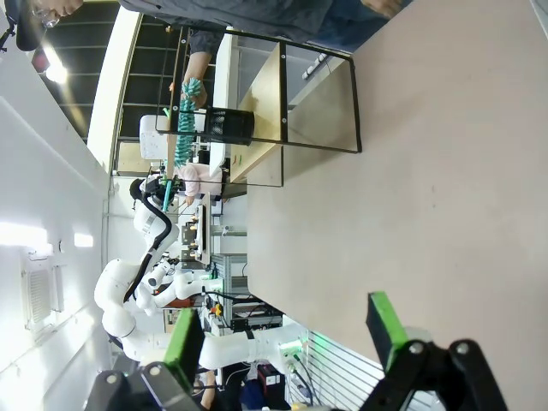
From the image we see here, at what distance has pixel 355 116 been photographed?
55.7 centimetres

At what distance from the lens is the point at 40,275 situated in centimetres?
248.5

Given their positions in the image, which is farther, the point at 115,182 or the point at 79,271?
the point at 115,182

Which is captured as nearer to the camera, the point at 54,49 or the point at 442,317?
the point at 442,317

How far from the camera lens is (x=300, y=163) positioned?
0.81 m

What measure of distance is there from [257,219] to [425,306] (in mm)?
831

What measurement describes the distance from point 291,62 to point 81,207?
3535 mm

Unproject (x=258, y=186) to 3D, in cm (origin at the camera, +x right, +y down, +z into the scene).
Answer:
(-6.2, -9.7, 115.4)

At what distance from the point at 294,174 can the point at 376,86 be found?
1.253ft

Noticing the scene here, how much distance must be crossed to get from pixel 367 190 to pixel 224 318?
2.18 m

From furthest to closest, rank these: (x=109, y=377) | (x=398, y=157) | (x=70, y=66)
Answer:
(x=70, y=66), (x=398, y=157), (x=109, y=377)

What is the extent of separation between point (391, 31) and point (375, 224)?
34.3cm

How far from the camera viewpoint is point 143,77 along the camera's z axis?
18.656 ft

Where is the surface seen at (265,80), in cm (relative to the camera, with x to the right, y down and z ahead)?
(-1.7, -25.9, 57.2)

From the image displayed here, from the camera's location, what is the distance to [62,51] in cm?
447.6

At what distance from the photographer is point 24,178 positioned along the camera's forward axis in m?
2.14

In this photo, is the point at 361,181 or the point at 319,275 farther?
the point at 319,275

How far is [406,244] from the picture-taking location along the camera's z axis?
17.06 inches

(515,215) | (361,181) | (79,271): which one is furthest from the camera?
(79,271)

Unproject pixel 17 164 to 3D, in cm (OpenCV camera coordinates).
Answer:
(-224.2, -41.2, 199.0)

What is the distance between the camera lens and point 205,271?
10.493ft

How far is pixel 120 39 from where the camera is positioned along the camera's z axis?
5.12 metres

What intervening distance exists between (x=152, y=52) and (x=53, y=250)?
480.5cm
